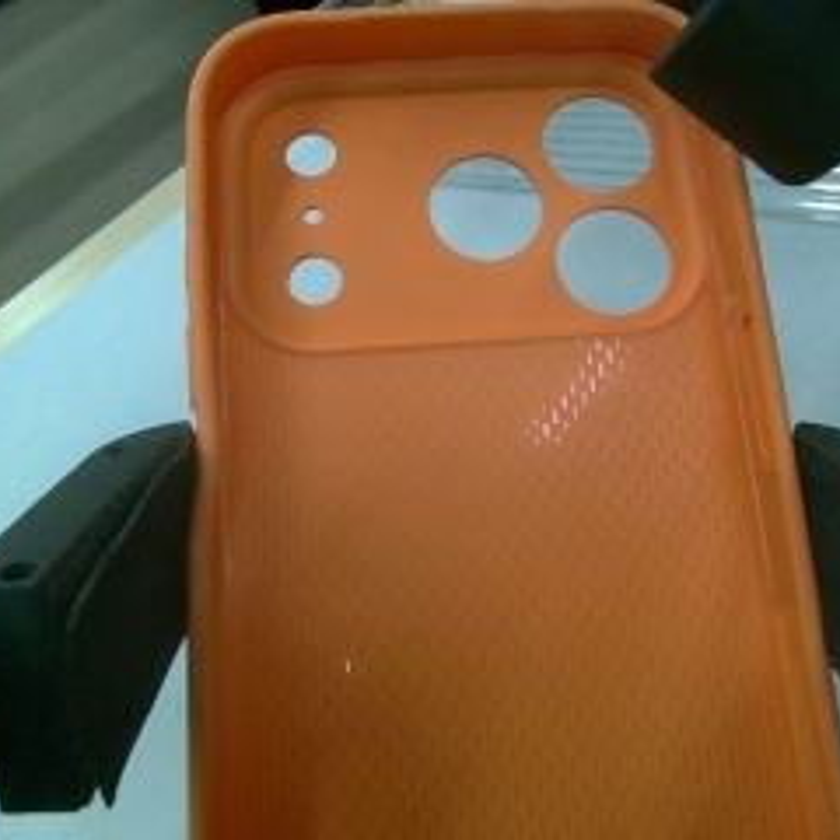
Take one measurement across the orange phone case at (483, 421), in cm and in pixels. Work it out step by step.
Real size ≈ 6.8 cm
Edges: (201, 421), (785, 421)
Size in pixels = 785 − 201 = 584 px
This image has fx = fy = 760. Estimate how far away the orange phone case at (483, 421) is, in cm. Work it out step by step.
Distance from the camera = focal length × real size / size in pixels = 760 × 6.8 / 584 = 8.8 cm
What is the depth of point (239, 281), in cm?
9.7
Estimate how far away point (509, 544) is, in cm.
9.1
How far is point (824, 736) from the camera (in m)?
0.082
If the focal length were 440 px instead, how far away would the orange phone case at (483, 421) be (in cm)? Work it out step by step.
Distance from the camera = focal length × real size / size in pixels = 440 × 6.8 / 584 = 5.1 cm
